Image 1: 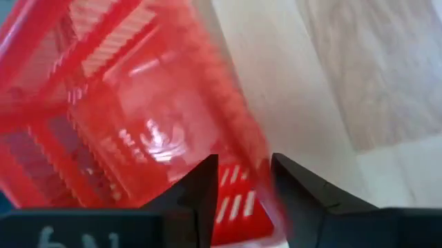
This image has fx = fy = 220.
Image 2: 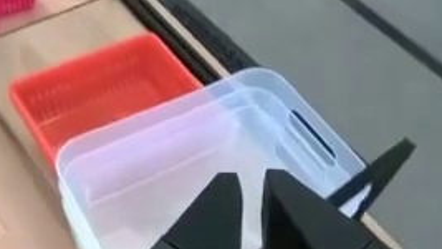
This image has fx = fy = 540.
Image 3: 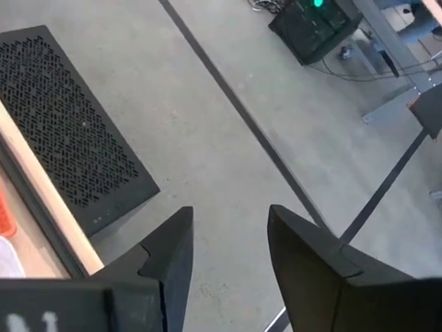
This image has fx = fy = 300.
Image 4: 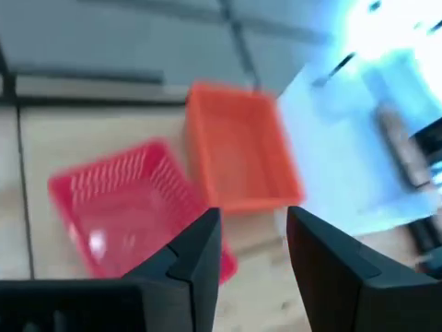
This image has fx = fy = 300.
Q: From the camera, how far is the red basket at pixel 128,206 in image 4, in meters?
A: 0.323
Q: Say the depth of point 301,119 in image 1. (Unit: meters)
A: 0.116
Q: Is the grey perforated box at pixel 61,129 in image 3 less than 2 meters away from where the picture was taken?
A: yes
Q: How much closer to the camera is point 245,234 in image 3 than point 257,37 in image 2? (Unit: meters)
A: 0.433
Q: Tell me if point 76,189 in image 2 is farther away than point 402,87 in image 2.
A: no
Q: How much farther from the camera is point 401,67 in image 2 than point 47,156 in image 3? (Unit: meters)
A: 1.339
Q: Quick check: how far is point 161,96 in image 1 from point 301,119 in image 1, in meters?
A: 0.088
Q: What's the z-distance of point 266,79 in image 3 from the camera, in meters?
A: 2.210
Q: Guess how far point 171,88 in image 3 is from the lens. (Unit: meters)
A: 1.736
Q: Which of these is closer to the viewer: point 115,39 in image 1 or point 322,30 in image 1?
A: point 322,30 in image 1
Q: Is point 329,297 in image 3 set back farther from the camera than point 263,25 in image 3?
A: no
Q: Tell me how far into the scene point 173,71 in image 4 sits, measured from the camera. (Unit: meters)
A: 1.675
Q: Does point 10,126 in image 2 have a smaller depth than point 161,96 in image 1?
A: no
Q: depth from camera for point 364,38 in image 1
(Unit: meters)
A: 0.101
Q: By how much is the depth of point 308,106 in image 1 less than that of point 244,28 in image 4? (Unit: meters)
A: 2.025
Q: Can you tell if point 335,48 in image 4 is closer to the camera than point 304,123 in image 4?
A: no
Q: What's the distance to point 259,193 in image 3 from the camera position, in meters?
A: 1.760
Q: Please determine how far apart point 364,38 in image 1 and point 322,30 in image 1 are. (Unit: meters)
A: 0.019
